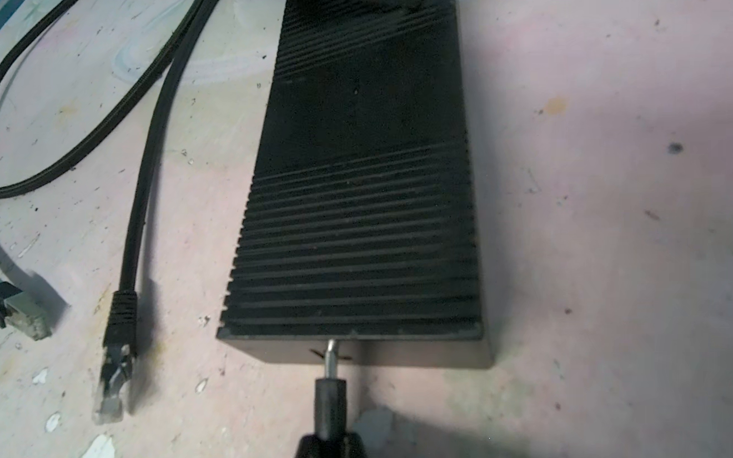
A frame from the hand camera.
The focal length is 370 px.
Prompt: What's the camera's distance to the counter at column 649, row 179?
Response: Approx. 10.9 centimeters.

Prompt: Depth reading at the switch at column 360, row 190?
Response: Approx. 10.5 centimeters.

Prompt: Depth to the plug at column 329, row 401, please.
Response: Approx. 9.1 centimeters.

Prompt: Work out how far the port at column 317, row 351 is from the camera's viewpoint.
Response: Approx. 9.7 centimeters.

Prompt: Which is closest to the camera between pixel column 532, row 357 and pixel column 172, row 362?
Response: Pixel column 532, row 357.

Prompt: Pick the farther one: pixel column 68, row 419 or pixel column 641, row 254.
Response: Pixel column 68, row 419.

